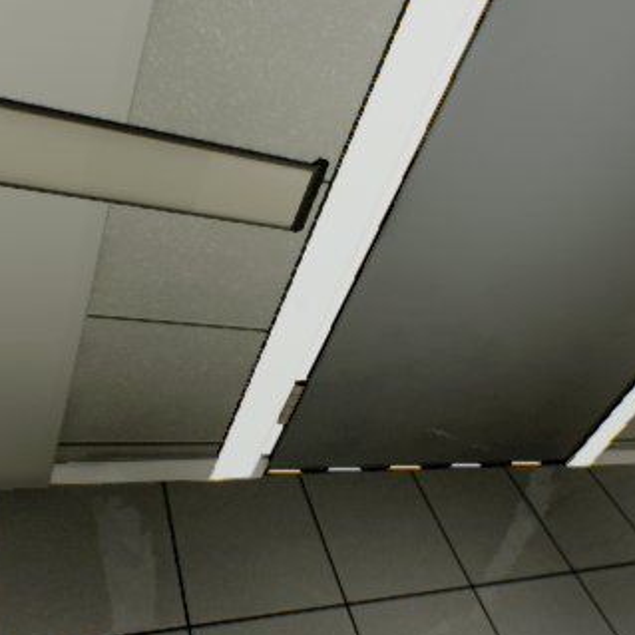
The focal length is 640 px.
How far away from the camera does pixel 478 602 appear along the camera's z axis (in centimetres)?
219

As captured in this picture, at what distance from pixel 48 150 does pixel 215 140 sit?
1.16 feet

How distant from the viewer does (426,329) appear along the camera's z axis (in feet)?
6.70

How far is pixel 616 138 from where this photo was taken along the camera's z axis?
69.9 inches

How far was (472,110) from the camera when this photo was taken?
156cm

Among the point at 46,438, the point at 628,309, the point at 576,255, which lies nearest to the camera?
the point at 46,438

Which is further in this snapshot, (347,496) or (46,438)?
(347,496)

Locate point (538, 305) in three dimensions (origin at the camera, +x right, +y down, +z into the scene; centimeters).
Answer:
(74, -4, 215)

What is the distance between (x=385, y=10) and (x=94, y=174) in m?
0.71

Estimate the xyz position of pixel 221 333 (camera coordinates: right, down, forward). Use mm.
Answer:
(-271, 41, 1792)

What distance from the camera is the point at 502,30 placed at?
1447mm

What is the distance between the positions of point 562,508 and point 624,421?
1.64 feet

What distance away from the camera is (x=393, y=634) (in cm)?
198

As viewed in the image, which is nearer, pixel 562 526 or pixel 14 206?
pixel 14 206

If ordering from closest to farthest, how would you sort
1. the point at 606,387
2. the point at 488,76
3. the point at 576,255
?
the point at 488,76
the point at 576,255
the point at 606,387

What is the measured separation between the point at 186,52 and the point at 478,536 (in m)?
1.98

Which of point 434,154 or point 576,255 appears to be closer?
point 434,154

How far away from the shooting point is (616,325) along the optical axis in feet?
7.80

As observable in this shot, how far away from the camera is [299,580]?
2.00 m

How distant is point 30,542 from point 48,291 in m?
0.76

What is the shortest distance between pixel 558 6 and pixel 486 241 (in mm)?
648

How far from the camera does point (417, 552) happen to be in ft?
7.41

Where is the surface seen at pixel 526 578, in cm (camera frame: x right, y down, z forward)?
(75, 94, 235)
